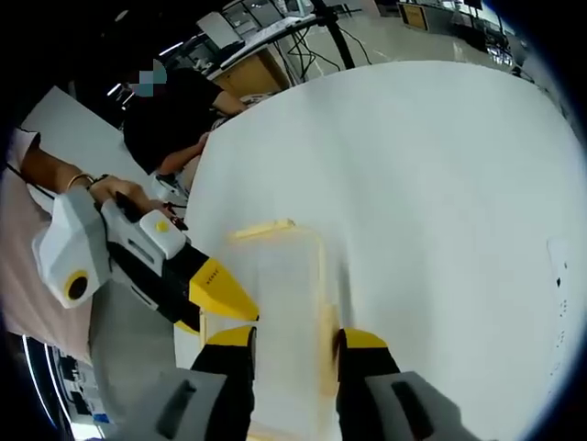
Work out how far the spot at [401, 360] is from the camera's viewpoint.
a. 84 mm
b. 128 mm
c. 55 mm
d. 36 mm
b
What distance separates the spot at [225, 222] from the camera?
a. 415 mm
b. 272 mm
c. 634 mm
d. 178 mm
b
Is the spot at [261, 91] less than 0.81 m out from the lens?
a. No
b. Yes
a
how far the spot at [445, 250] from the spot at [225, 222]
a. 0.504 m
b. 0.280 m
b
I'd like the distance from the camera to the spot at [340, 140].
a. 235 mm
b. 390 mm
a
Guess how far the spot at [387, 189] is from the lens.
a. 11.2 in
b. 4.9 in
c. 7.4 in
c
